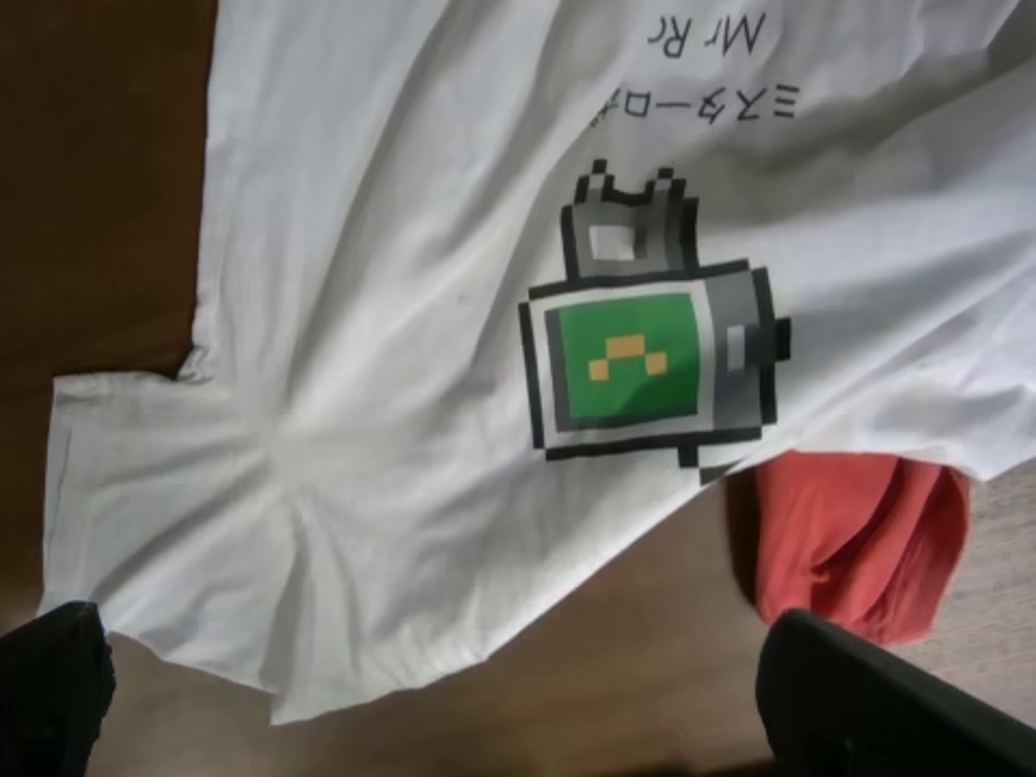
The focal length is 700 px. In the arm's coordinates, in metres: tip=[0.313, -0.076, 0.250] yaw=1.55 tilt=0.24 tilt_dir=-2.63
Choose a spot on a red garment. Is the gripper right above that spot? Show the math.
Red garment: at (864, 514)
Going straight down, the gripper lands at: (502, 342)
Offset right in the image ≈ 0.179 m
Offset up in the image ≈ -0.079 m
Image right, in the arm's axes = (cos(yaw), sin(yaw)) = (cos(1.55), sin(1.55)) = (0.021, 1.000)
Image up, in the arm's axes = (-sin(yaw), cos(yaw)) = (-1.000, 0.021)
Move = offset right · image right + offset up · image up = 0.179 · (0.021, 1.000) + (-0.079) · (-1.000, 0.021) = (0.083, 0.177) m
Target = tip + move = (0.313, -0.076) + (0.083, 0.177) = (0.396, 0.101) m
Distance to move = √(0.083² + 0.177²) = 0.195 m
Lined up (within 0.02 m)? 0.195 ≥ 0.02, so no
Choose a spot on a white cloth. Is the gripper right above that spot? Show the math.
White cloth: at (322, 527)
Going straight down, the gripper lands at: (502, 342)
Offset right in the image ≈ -0.096 m
Offset up in the image ≈ -0.106 m
Image right, in the arm's axes = (cos(yaw), sin(yaw)) = (cos(1.55), sin(1.55)) = (0.021, 1.000)
Image up, in the arm's axes = (-sin(yaw), cos(yaw)) = (-1.000, 0.021)
Move = offset right · image right + offset up · image up = -0.096 · (0.021, 1.000) + (-0.106) · (-1.000, 0.021) = (0.104, -0.098) m
Target = tip + move = (0.313, -0.076) + (0.104, -0.098) = (0.417, -0.174) m
Distance to move = √(0.104² + (-0.098)²) = 0.143 m
Lined up (within 0.02 m)? 0.143 ≥ 0.02, so no
